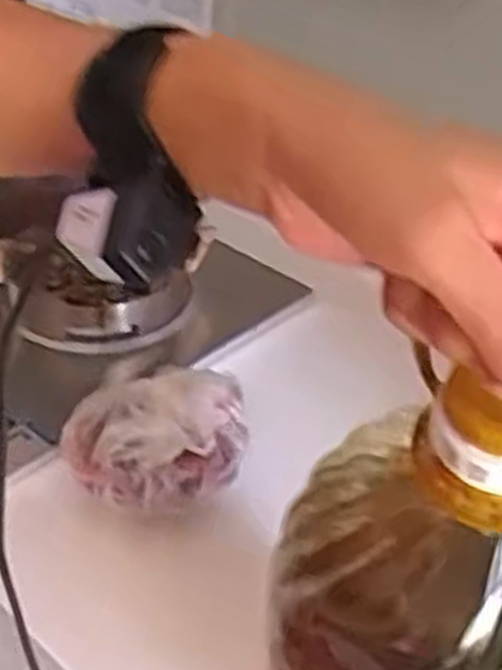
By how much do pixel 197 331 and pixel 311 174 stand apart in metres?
0.858

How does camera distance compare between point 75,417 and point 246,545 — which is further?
point 246,545

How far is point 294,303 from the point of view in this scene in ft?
3.617

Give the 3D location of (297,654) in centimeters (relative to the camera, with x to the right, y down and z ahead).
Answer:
(1.9, 13.4, 41.5)

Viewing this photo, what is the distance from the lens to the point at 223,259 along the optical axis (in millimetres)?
1162

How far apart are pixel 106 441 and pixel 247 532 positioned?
20.7 centimetres

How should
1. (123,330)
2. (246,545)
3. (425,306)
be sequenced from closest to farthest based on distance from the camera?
1. (425,306)
2. (246,545)
3. (123,330)

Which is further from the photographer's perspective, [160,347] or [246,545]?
[160,347]

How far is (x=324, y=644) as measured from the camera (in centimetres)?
39.7

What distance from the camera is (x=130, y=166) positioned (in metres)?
0.346

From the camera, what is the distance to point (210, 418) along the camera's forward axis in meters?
0.795

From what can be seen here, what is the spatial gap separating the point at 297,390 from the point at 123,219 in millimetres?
621

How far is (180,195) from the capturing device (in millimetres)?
345

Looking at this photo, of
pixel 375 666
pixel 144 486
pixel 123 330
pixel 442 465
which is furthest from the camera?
pixel 123 330

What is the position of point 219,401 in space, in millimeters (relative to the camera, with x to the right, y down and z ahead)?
(-27, 54, 800)

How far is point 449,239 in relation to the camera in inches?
10.68

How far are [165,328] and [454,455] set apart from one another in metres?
0.685

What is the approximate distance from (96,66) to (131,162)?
0.043 m

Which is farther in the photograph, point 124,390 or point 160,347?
point 160,347

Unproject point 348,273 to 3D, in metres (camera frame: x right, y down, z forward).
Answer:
(0.106, -0.069, 1.053)

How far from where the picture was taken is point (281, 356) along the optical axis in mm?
979

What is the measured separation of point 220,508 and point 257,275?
0.335 metres

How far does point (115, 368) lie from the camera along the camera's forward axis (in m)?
0.985
